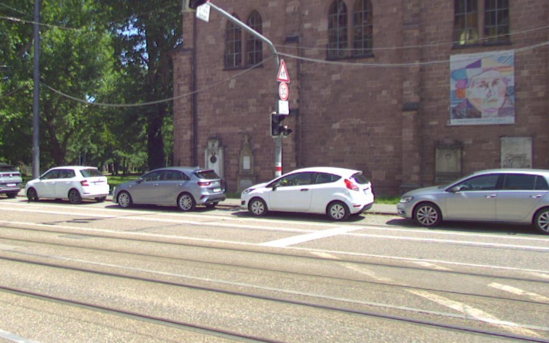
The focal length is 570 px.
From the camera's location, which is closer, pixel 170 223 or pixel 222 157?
pixel 170 223

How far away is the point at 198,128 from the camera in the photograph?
84.2ft

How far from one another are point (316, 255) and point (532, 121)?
14372mm

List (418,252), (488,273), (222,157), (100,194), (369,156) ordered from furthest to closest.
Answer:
(222,157)
(369,156)
(100,194)
(418,252)
(488,273)

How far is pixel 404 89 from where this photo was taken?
22.5 metres

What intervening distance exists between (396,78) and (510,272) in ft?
48.7

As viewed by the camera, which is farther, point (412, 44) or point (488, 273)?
point (412, 44)

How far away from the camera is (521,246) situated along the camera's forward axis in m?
12.7

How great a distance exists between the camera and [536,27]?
21596 mm

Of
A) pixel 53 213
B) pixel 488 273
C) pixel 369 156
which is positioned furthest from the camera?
pixel 369 156

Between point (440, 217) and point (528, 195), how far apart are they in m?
1.97

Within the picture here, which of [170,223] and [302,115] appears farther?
[302,115]

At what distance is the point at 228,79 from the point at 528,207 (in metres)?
13.9

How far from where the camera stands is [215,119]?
1000 inches

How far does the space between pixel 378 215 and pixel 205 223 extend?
5.38 meters

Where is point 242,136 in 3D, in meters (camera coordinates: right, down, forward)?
(-1.44, -1.49, 24.99)

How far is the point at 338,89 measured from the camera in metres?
23.7

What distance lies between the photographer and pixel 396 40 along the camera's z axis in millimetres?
23011

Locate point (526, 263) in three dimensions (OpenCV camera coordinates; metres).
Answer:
(3.94, 1.43, 10.19)

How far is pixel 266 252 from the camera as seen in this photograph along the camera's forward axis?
10243 mm

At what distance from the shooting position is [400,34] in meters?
23.0

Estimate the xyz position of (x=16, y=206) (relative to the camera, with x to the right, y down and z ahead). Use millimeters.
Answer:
(-10663, 1468, 22049)

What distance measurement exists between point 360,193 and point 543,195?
4228mm
